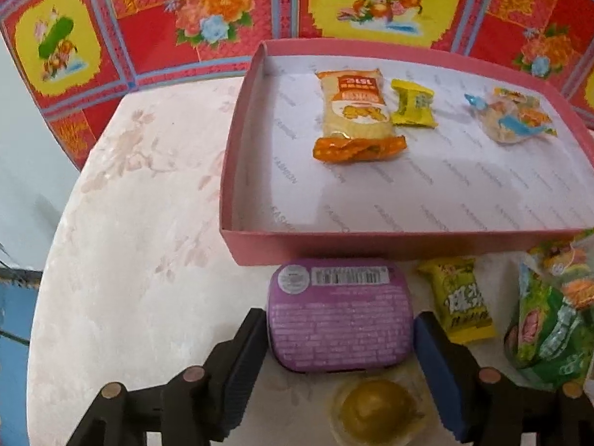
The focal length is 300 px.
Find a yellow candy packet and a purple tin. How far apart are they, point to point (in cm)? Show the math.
Yellow candy packet: pixel (460, 301), depth ≈ 12.0 cm
Purple tin: pixel (338, 313), depth ≈ 11.1 cm
Offset in the image plane ≈ 5.3 cm
Depth offset = 12.0 − 11.1 = 0.9 cm
Straight-line distance = √(offset in the image plane² + depth offset²) = √(5.3² + 0.9²) = 5.4 cm
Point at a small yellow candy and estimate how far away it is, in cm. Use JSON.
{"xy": [414, 104], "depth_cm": 18.5}
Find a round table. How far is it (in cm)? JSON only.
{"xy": [124, 277], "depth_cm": 12.4}
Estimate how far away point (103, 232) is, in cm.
13.4
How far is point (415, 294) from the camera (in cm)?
13.8
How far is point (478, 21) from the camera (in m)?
0.178
